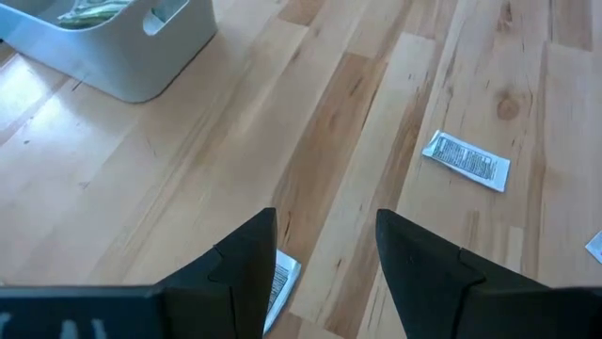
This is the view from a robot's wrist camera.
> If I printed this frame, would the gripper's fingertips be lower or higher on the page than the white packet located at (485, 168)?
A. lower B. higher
A.
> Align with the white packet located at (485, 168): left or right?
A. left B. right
B.
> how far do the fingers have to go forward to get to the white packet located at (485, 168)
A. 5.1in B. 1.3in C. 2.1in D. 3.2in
A.
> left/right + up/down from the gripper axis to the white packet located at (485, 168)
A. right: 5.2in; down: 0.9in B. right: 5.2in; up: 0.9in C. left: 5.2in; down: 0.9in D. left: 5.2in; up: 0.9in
A.
